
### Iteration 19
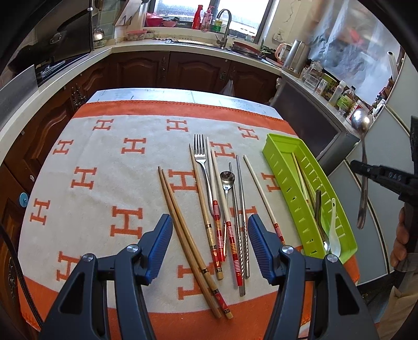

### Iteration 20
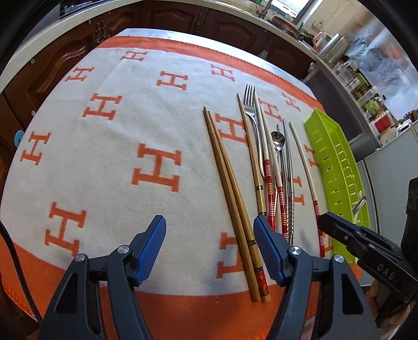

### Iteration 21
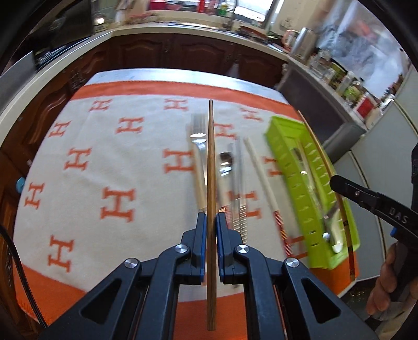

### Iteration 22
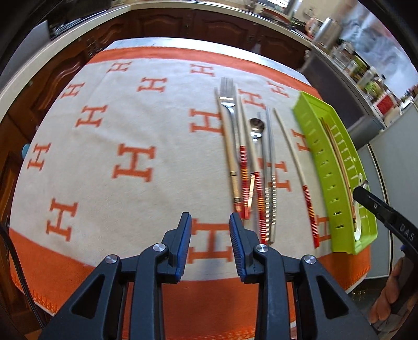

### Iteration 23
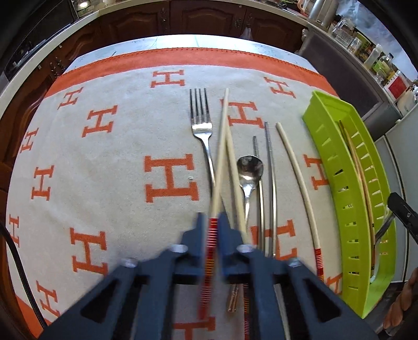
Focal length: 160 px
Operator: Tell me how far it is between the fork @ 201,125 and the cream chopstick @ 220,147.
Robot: 3.2 cm
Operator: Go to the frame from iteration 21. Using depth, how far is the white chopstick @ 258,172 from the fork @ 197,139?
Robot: 12.1 cm
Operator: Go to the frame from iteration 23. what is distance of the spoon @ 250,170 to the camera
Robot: 14.1 cm
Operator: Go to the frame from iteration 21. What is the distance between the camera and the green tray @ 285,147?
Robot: 25.9 cm
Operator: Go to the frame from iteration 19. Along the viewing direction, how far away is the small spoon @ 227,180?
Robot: 26.5 cm
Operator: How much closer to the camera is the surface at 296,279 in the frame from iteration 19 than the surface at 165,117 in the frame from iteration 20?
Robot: 12.6 cm
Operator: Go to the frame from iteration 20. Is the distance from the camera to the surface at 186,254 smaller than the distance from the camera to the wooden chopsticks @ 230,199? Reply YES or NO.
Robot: YES
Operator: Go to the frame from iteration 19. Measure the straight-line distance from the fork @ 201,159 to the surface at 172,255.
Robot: 17.0 cm
